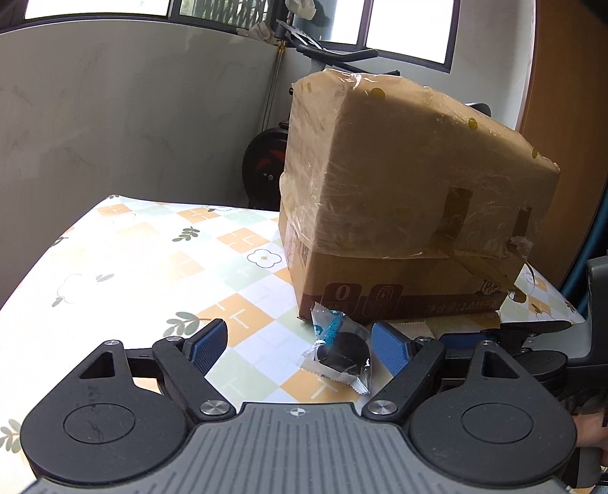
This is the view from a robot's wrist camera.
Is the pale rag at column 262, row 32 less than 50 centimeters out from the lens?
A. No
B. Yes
A
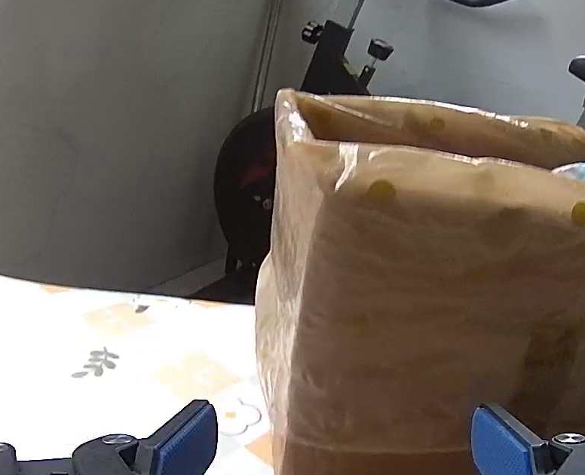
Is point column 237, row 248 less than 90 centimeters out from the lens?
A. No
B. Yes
A
